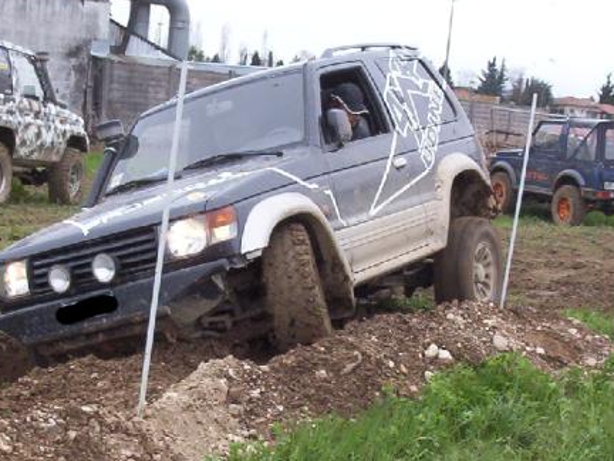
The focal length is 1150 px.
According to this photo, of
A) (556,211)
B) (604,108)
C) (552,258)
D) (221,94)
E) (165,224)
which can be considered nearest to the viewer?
(165,224)

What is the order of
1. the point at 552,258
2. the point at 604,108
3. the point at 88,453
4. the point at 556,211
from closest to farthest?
the point at 88,453, the point at 552,258, the point at 556,211, the point at 604,108

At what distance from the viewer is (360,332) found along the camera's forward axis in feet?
21.7

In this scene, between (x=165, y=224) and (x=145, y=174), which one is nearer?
(x=165, y=224)

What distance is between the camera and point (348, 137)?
7226mm

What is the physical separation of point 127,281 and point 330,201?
4.77ft

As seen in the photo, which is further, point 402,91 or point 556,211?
point 556,211

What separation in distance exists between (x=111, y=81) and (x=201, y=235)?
23.5 meters

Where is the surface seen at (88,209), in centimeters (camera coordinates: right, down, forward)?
(-135, -13, 712)

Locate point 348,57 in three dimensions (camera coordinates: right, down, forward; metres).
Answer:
(0.29, -1.19, 8.02)

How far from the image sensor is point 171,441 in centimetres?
492

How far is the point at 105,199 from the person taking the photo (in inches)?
291

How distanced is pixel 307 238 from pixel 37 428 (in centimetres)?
231

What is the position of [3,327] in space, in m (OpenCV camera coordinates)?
(-1.72, 0.55, 6.46)

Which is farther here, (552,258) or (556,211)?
(556,211)

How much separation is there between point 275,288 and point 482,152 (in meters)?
3.24

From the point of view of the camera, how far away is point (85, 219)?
660 cm

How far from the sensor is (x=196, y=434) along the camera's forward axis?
16.6 feet

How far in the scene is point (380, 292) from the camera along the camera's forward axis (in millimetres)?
8288

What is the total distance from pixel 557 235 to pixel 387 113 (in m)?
10.1

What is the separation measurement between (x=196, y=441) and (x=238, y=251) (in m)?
1.42

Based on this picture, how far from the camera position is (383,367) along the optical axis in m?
6.17

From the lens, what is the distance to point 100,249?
625 centimetres
